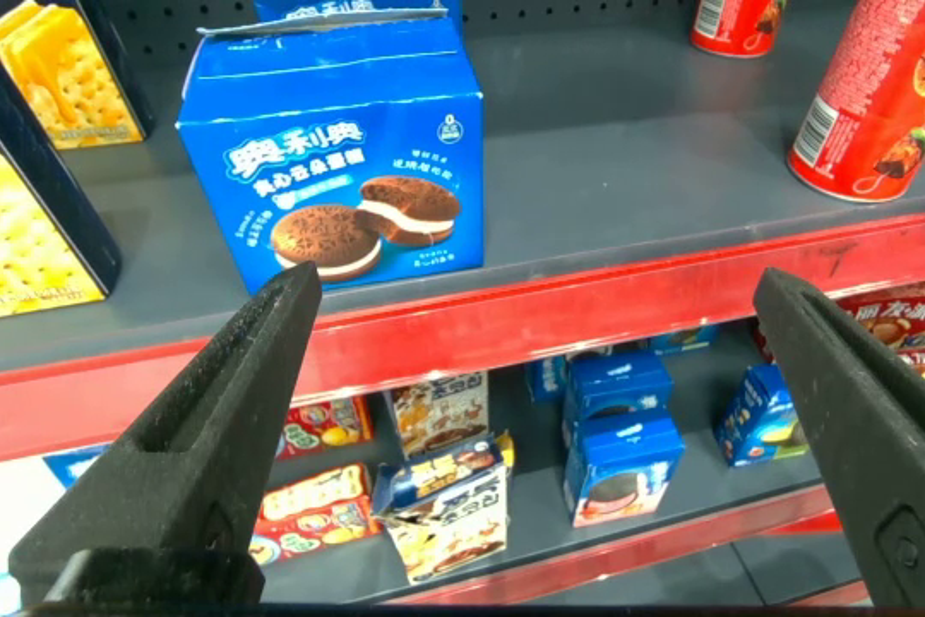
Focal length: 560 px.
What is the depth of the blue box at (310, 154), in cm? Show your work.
True size ≈ 10.8 cm
Edge pixels: (196, 169), (481, 132)
Size in pixels = √((481 − 196)² + (169 − 132)²) = 287 px
Depth = focal length × true size / size in pixels = 560 × 10.8 / 287 = 21.1 cm
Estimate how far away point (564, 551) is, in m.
0.585
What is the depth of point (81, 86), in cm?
32.5
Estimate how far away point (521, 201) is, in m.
0.313
